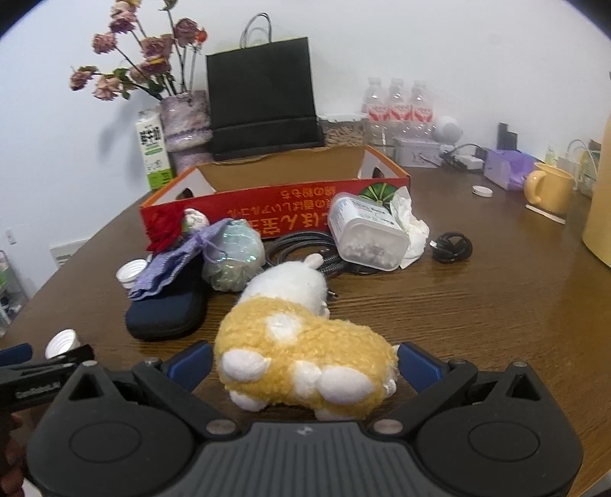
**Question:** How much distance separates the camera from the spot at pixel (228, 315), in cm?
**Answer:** Maybe 15.9 cm.

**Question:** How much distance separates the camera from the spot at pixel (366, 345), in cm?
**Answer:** Maybe 13.6 cm.

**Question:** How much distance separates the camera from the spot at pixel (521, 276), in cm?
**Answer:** Maybe 24.3 cm.

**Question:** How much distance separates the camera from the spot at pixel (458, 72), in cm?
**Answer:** Maybe 55.3 cm.

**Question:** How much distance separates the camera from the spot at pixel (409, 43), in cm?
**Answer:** Maybe 52.8 cm.

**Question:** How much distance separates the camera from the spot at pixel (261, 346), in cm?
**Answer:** Maybe 13.7 cm.

